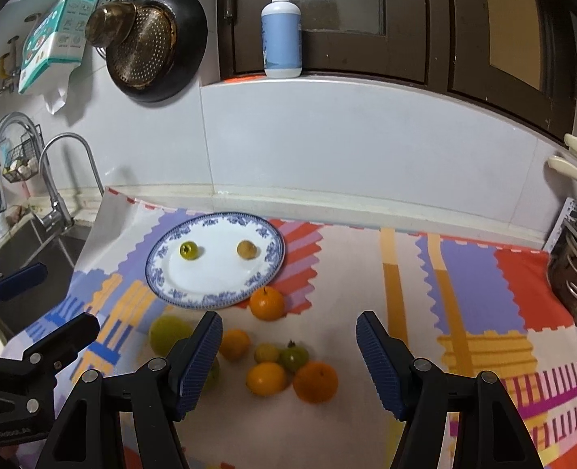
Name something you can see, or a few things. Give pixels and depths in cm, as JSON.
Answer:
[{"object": "blue-rimmed plate", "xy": [274, 248], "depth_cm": 37.3}, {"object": "patterned mat", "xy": [468, 301], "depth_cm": 28.4}, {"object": "yellow-orange fruit", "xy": [267, 378], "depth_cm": 19.7}]

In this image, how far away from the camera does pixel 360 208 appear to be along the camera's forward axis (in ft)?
1.325

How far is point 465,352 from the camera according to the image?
221 mm

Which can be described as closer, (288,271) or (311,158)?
(288,271)

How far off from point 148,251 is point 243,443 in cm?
34.4

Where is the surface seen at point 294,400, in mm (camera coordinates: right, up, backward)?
(6, -159, -201)

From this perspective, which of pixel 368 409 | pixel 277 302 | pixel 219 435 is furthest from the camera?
pixel 277 302

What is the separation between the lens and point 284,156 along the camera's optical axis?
392 mm

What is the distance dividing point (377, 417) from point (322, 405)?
56 mm

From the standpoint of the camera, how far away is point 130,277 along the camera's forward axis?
337mm

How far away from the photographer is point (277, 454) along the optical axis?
0.155m

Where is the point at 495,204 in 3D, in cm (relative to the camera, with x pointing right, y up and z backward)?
(37.6, 6.1, -33.7)

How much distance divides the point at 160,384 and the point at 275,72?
1.288 feet

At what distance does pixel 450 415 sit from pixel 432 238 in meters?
0.297

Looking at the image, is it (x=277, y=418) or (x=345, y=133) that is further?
(x=345, y=133)

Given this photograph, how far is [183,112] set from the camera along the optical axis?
1.224 feet

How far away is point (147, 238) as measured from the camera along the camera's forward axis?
0.421m

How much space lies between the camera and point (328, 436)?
16.9 centimetres
